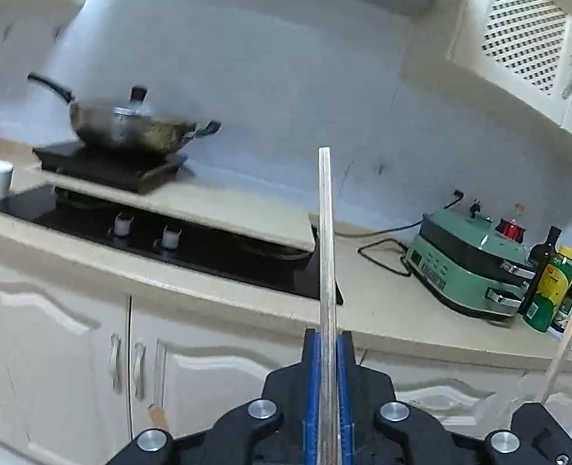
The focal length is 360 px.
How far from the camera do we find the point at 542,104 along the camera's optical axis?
0.691m

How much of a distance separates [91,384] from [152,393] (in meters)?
0.137

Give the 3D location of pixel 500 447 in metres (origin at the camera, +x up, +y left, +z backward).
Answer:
(-0.043, -0.042, -0.052)

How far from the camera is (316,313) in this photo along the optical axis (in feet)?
1.860

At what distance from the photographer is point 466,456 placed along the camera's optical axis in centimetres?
5.9

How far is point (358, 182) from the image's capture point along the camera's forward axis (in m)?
1.071

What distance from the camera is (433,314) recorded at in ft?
2.252

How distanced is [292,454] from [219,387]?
1.893 ft

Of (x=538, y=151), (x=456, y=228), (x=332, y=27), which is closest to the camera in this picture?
(x=456, y=228)

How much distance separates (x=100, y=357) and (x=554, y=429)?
673 millimetres

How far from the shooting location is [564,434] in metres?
0.097

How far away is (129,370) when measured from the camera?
1.888 ft

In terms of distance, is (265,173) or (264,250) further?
(265,173)

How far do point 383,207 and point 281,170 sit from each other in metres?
0.336

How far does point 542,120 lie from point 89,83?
1.346m

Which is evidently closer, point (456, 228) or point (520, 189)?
point (456, 228)

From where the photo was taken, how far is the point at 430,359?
58.2 centimetres

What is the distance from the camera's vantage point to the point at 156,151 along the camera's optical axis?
72.1 cm

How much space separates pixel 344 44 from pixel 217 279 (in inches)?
31.04

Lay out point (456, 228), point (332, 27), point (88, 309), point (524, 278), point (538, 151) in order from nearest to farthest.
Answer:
point (88, 309)
point (524, 278)
point (456, 228)
point (332, 27)
point (538, 151)

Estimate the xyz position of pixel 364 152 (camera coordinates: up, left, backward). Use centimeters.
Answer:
(24.6, -23.4, -104.6)

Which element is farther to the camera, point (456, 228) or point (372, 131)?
point (372, 131)

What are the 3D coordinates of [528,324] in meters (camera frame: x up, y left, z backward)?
(-0.243, -0.646, -0.770)
